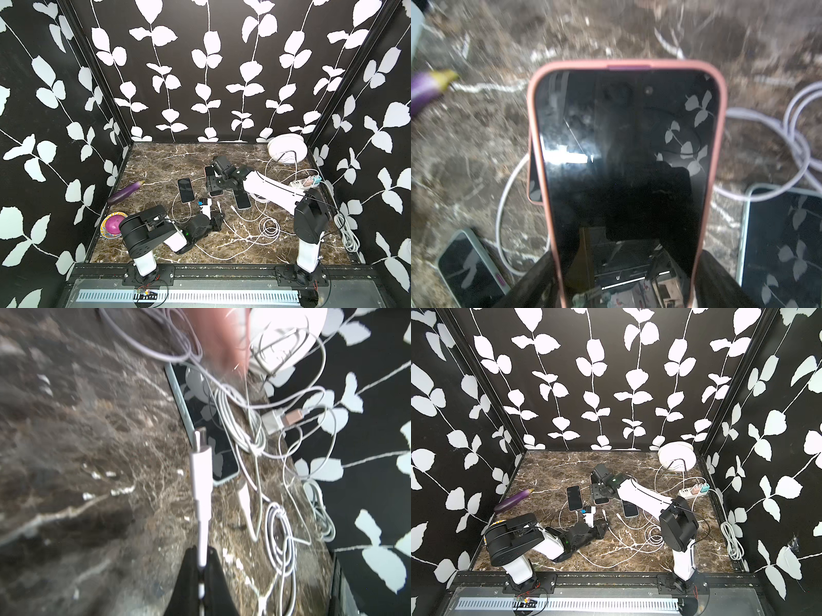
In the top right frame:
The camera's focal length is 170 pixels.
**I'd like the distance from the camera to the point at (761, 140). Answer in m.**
Close to 0.191 m.

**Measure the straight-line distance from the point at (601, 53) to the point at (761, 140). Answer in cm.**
Around 23.4 cm, point to point.

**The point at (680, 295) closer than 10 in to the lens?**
yes

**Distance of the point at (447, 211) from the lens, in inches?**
It's 11.7 in away.

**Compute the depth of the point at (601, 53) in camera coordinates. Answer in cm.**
Somewhere near 25.7 cm.

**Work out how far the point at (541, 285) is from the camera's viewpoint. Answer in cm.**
About 7.4 cm.

